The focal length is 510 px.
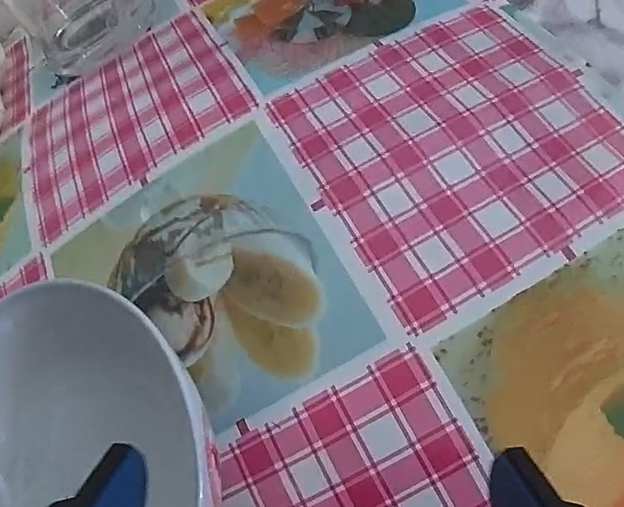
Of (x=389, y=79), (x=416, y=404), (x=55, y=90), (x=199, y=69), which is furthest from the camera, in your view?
(x=55, y=90)

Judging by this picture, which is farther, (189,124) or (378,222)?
(189,124)

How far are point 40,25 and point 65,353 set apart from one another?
229mm

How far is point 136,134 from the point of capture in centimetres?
23.1

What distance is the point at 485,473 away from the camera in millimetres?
131

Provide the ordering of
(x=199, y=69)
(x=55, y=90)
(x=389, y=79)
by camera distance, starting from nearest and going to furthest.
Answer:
1. (x=389, y=79)
2. (x=199, y=69)
3. (x=55, y=90)

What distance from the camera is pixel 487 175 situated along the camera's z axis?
177 millimetres

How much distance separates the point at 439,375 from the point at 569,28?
17.9cm

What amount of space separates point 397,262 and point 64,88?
0.812 ft

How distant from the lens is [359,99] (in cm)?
20.7

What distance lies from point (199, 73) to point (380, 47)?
0.295ft

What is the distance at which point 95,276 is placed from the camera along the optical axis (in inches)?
7.93

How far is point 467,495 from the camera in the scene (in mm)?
129

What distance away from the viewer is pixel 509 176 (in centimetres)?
17.4

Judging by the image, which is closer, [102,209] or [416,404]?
[416,404]

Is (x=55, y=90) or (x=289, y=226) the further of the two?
(x=55, y=90)

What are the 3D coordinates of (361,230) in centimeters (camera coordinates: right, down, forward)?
(1.7, -0.8, 17.8)

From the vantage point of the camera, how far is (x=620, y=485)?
0.12 m

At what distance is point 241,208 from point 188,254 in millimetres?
27

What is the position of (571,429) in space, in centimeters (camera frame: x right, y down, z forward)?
(7.8, 5.1, 13.0)

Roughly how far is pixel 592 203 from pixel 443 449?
0.10 m

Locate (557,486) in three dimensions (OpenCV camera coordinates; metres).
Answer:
(0.072, 0.066, 0.123)

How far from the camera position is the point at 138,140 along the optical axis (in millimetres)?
229
